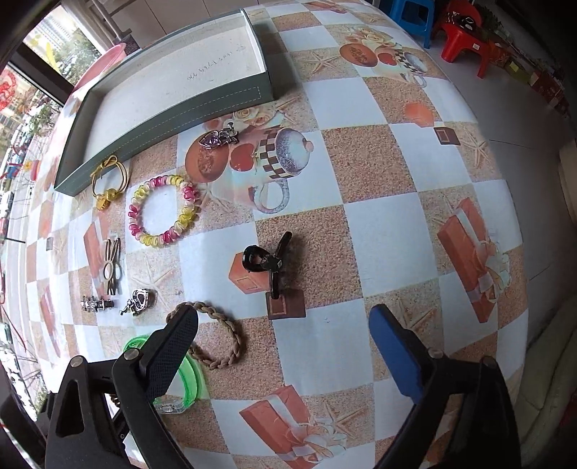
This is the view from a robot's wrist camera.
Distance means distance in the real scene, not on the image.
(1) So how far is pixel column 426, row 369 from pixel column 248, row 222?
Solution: 0.137 m
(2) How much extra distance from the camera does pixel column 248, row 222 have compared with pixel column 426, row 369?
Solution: 0.097 m
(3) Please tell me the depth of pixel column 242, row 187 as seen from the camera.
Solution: 0.160 m
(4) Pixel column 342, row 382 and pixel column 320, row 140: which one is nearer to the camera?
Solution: pixel column 342, row 382
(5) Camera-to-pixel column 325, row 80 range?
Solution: 0.167 m
